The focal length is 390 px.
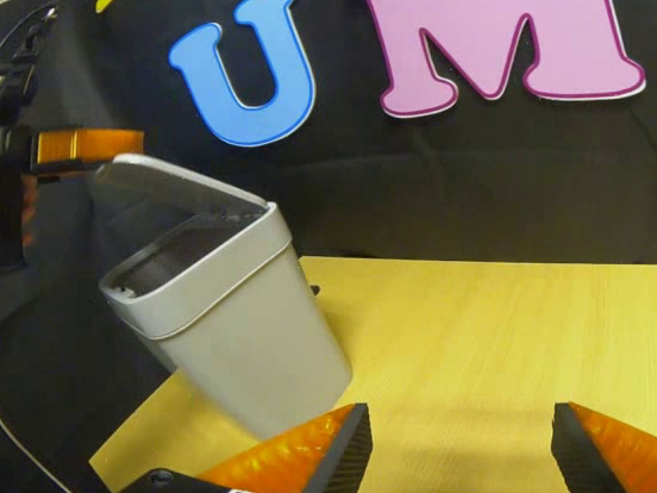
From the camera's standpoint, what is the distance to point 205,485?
0.264 ft

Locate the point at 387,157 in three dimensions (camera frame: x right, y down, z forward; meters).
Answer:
(0.088, -0.159, 0.580)

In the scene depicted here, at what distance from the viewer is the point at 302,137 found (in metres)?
0.63

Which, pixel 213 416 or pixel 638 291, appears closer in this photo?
pixel 638 291

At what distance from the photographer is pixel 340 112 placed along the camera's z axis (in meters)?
0.56

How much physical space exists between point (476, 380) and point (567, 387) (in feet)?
0.39

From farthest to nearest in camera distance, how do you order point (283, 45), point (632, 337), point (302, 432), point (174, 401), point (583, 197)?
point (174, 401)
point (283, 45)
point (583, 197)
point (632, 337)
point (302, 432)

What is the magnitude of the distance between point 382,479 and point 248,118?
67.2 cm

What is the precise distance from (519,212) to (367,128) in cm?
28.1

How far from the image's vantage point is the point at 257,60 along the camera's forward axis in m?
0.57

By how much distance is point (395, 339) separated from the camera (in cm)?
55.9

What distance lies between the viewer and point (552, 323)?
1.502ft

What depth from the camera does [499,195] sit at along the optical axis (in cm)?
52.1

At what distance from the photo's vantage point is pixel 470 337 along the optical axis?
50.3 centimetres

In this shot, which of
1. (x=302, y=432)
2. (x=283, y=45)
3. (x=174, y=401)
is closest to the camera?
(x=302, y=432)

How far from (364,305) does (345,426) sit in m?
0.53

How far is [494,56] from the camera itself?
1.286 feet

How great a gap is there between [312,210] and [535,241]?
0.42 m

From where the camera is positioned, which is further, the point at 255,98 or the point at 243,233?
the point at 255,98

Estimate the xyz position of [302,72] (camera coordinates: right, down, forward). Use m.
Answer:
(-0.059, -0.308, 0.546)

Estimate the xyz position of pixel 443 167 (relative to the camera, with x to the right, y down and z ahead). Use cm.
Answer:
(16.8, -13.7, 53.9)

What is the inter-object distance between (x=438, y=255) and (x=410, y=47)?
411 mm

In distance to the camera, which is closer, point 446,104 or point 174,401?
point 446,104
